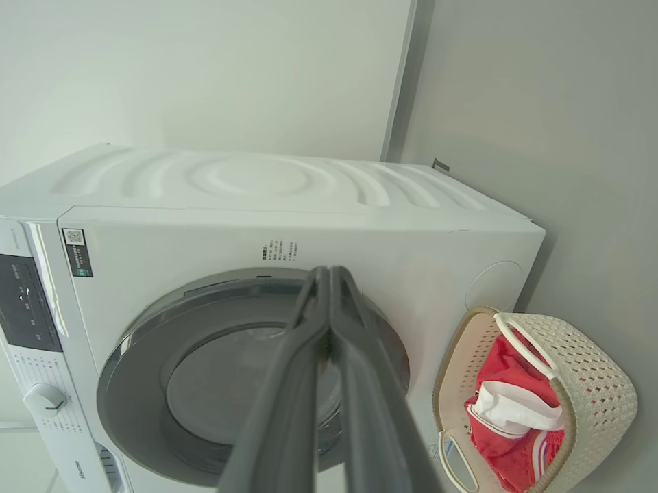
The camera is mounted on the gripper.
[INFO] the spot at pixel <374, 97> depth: 98.5 centimeters.
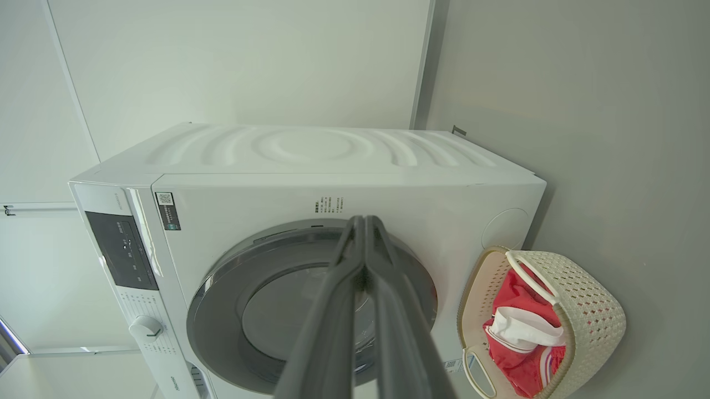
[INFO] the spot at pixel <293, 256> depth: 45.5 centimeters.
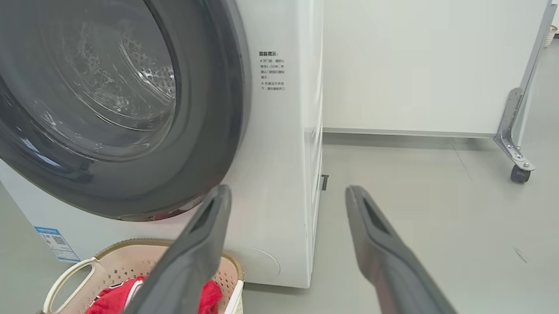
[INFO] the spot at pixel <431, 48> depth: 87.6 centimeters.
